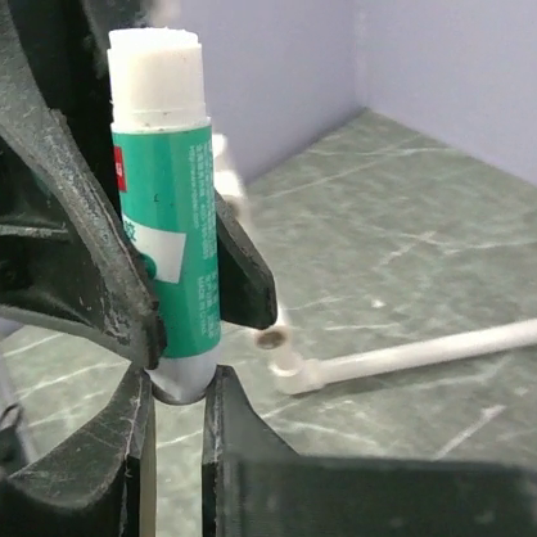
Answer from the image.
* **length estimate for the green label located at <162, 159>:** 5cm.
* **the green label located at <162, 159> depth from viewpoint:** 10cm.
